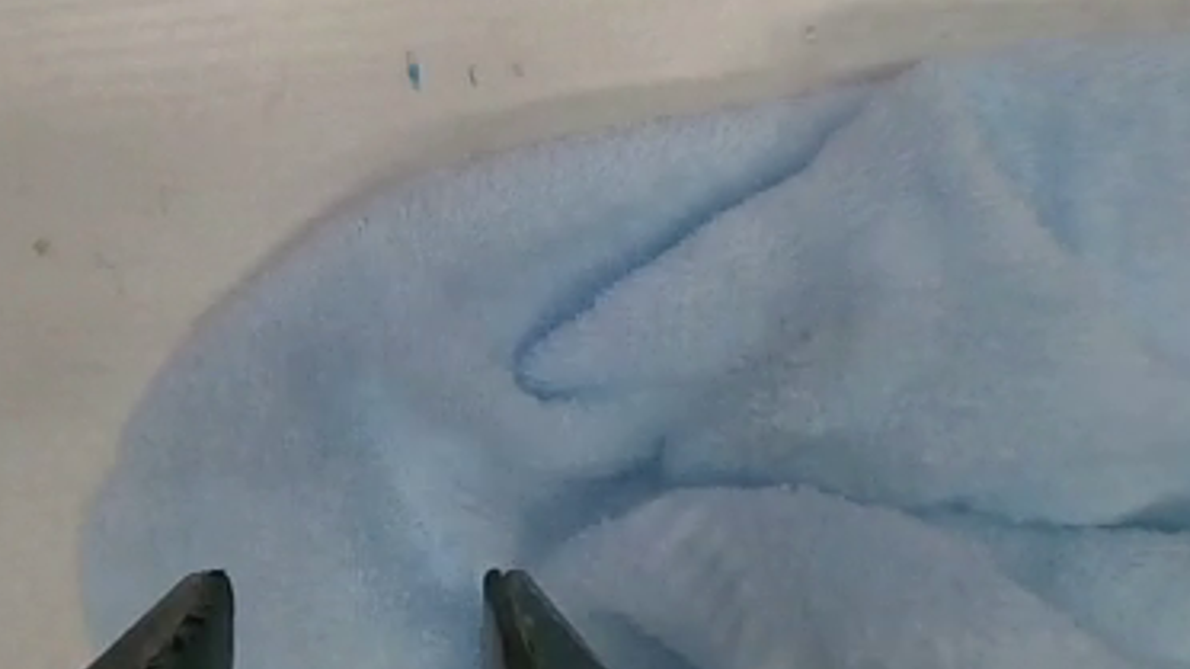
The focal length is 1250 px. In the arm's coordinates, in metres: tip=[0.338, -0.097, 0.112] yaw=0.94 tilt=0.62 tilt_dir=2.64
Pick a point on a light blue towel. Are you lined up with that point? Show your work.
Light blue towel: at (954, 420)
Where the gripper would land, going straight down: (424, 400)
Gap right in the picture ≈ 0.089 m
Gap up in the picture ≈ 0.005 m
Picture right, in the arm's axes = (cos(yaw), sin(yaw)) = (cos(0.94), sin(0.94)) = (0.590, 0.808)
Picture up, in the arm's axes = (-sin(yaw), cos(yaw)) = (-0.808, 0.590)
Move = gap right × picture right + gap up × picture up = 0.089 × (0.590, 0.808) + 0.005 × (-0.808, 0.590) = (0.048, 0.075) m
Goal = tip + move = (0.338, -0.097) + (0.048, 0.075) = (0.386, -0.022) m
Length of the move = √(0.048² + 0.075²) = 0.089 m
Lined up (within 0.02 m)? 0.089 ≥ 0.02, so no
